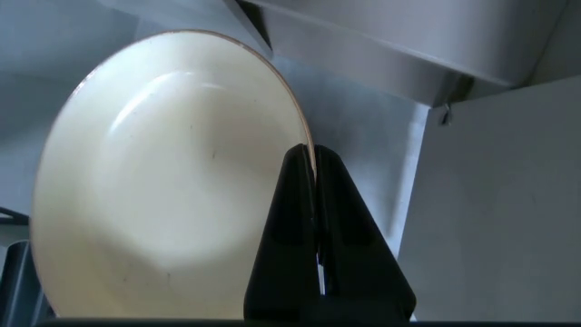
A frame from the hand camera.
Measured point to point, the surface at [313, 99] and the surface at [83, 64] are 21.5 inches apart.
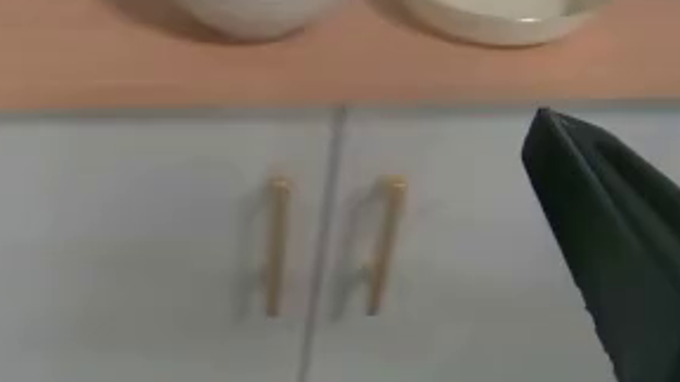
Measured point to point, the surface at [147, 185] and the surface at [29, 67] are 4.5 inches apart.
